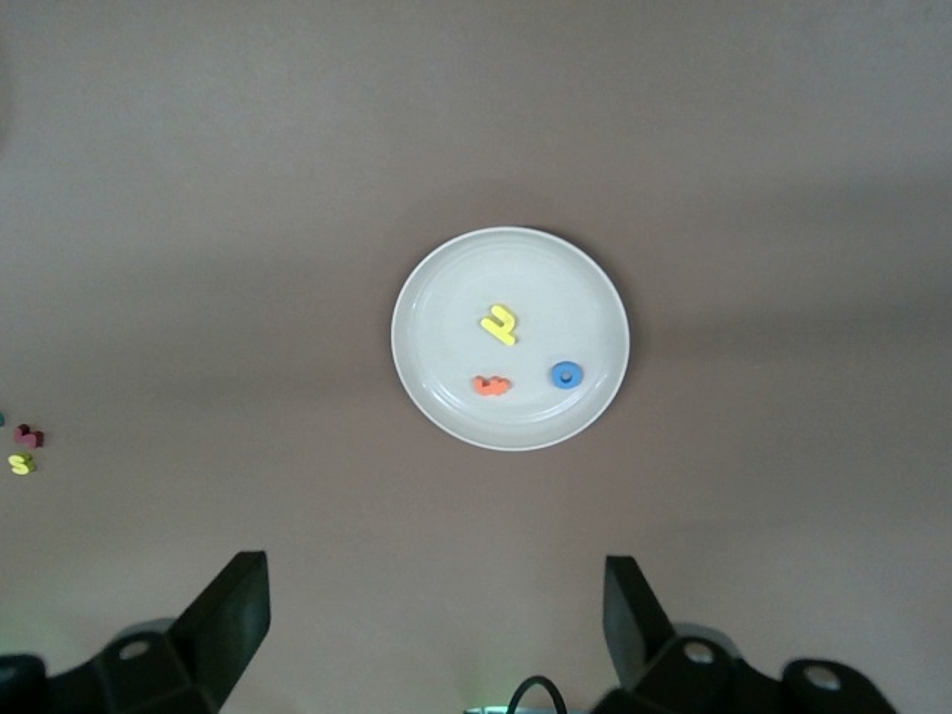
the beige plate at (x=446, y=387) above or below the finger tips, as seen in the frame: above
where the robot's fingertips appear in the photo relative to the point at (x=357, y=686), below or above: above
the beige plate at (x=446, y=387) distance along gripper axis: 361 millimeters
